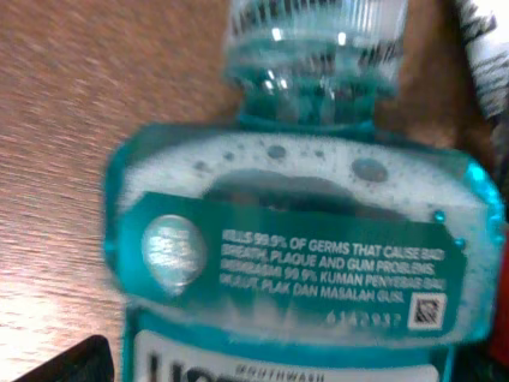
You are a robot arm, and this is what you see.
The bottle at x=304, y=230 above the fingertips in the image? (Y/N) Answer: Y
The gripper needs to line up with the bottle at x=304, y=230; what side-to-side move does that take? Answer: 0.5 centimetres right
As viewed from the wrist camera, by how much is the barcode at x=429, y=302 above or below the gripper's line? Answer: 3.3 centimetres up
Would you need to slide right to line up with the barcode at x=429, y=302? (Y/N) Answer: Y
